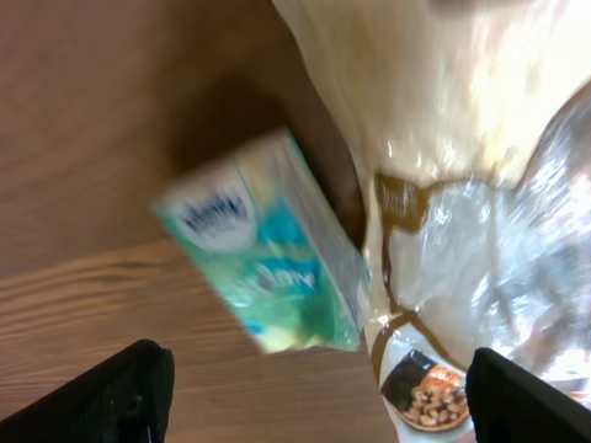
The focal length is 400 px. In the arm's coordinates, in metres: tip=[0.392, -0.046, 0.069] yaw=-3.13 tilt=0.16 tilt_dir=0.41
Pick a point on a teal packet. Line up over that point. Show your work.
Teal packet: at (246, 215)
Going straight down, the gripper lands at: (332, 258)
Gap right in the picture ≈ -0.027 m
Gap up in the picture ≈ 0.016 m
Picture right, in the arm's axes = (cos(yaw), sin(yaw)) = (cos(-3.13), sin(-3.13)) = (-1.000, -0.012)
Picture up, in the arm's axes = (-sin(yaw), cos(yaw)) = (0.012, -1.000)
Move = gap right · picture right + gap up · picture up = -0.027 · (-1.000, -0.012) + 0.016 · (0.012, -1.000) = (0.027, -0.016) m
Goal = tip + move = (0.392, -0.046) + (0.027, -0.016) = (0.419, -0.062) m
Length of the move = √(0.027² + (-0.016)²) = 0.031 m
Lined up already (within 0.02 m)? 0.031 ≥ 0.02, so no
